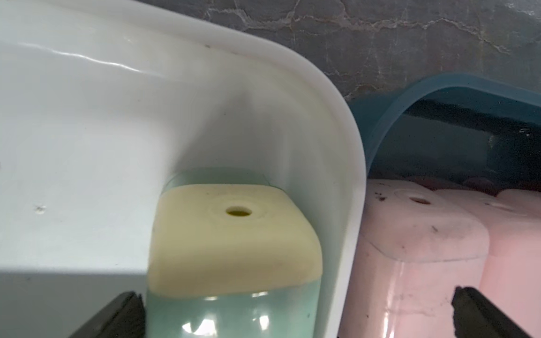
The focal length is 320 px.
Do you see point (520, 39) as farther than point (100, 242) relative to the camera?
Yes

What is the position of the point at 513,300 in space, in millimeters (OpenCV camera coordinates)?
(116, 58, 147)

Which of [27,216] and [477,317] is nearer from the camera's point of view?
[477,317]

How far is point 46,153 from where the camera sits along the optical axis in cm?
15.0

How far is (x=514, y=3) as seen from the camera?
20.4 centimetres

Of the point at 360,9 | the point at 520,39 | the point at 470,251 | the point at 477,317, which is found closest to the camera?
the point at 477,317

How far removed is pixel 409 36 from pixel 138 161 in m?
0.172

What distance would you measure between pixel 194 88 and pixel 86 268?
9.7cm

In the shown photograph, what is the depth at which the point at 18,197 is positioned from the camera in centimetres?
15.2

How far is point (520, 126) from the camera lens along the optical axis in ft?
0.689

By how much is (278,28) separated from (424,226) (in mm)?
116

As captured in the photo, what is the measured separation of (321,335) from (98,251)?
0.113 meters

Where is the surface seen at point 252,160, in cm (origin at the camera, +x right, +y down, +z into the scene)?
(-0.9, -0.5, 17.7)

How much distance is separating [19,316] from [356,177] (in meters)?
0.166

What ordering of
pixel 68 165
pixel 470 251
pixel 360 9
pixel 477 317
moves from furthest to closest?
pixel 360 9 → pixel 68 165 → pixel 470 251 → pixel 477 317

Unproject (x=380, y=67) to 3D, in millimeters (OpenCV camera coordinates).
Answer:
(69, -60, 187)

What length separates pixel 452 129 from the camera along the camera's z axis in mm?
208

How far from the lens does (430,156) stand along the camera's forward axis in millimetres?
208

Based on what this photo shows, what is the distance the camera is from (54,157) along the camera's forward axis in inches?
5.95

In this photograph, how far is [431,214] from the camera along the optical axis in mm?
124

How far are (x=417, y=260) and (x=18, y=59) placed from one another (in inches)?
7.11

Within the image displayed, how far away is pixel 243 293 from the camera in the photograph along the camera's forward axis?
0.095 meters

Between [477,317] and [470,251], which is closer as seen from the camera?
[477,317]
